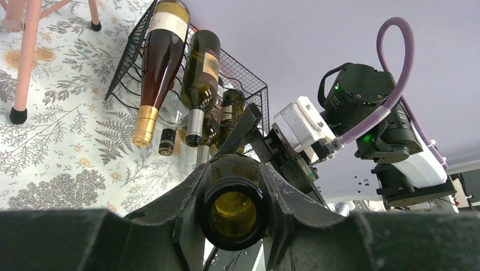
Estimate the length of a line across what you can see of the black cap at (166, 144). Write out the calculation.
Real size ~ 5.7 cm
Edges: (164, 155), (169, 129)
Size in the image = sqrt((169 - 164)**2 + (155 - 129)**2) = 26 px
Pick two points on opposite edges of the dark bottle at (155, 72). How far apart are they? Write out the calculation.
Real size ~ 5.7 cm
Edges: (142, 70), (175, 76)
Size in the image = sqrt((175 - 142)**2 + (76 - 70)**2) = 34 px
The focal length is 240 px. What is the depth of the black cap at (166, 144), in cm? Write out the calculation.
Distance from the camera = focal length * real size / size in the image = 240 * 5.7 / 26 = 52.6 cm
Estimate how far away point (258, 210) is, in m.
0.11
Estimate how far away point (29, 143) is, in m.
0.38
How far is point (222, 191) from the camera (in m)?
0.10
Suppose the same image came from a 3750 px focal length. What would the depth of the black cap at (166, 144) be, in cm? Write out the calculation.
Distance from the camera = focal length * real size / size in the image = 3750 * 5.7 / 26 = 822.1 cm
